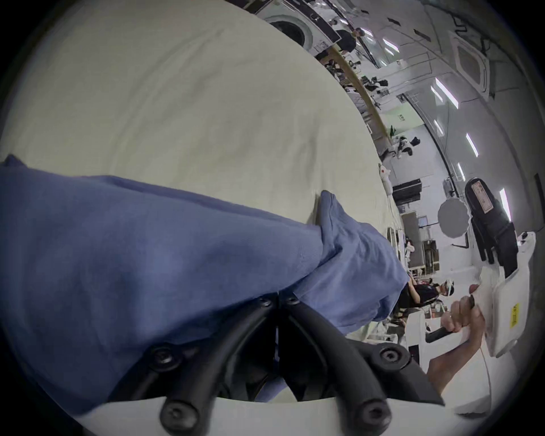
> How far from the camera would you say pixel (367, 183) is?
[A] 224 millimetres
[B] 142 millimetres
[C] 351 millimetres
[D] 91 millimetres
C
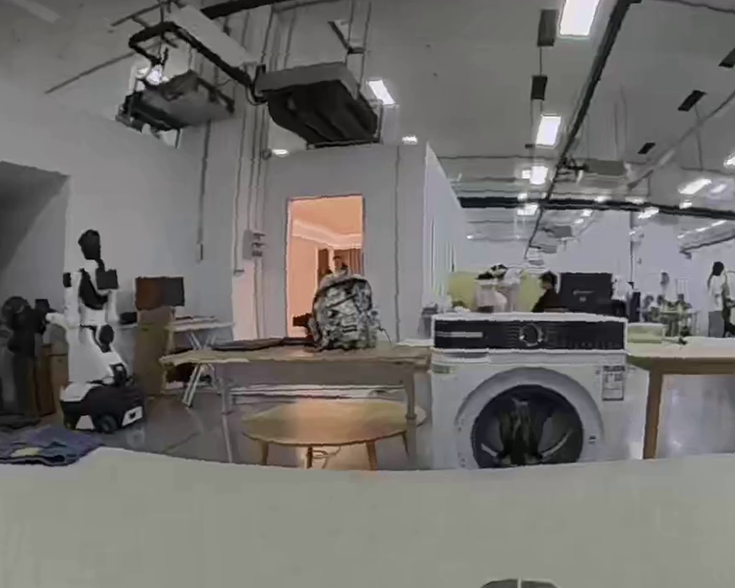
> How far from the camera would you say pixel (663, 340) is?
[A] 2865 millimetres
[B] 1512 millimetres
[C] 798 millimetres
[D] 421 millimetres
B
